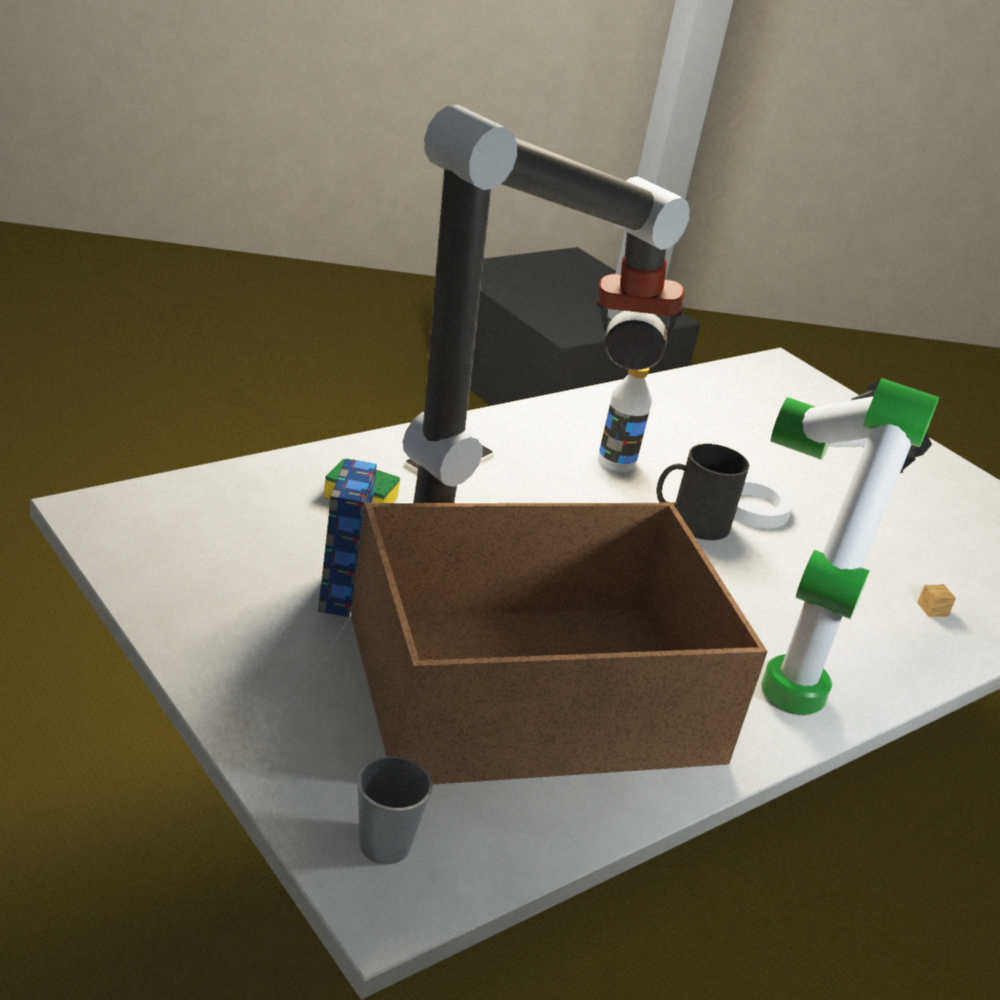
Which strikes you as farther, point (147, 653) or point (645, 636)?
point (645, 636)

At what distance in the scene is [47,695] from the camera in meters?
2.468

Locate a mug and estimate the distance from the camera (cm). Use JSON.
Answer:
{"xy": [708, 489], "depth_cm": 190.1}

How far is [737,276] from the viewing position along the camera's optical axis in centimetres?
453.6

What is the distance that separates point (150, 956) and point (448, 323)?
3.734 ft

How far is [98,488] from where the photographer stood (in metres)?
1.805

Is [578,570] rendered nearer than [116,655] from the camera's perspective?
Yes

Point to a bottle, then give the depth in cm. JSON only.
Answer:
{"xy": [626, 423], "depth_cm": 203.0}

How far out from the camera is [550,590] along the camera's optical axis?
170.6cm

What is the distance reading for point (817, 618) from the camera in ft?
5.168

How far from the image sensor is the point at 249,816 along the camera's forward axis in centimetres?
135.1

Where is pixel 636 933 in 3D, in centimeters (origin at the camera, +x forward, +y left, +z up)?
(221.3, -23.0, -73.1)

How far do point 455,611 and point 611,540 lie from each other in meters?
0.220

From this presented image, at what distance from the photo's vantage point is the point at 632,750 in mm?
1478

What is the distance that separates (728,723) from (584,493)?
0.588 m

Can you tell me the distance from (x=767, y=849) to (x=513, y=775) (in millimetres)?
1140

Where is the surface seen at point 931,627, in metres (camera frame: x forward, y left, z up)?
(1.844, -0.606, -0.179)

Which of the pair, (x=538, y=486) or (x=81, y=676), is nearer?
(x=538, y=486)

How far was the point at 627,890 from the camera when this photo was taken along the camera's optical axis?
2290 millimetres
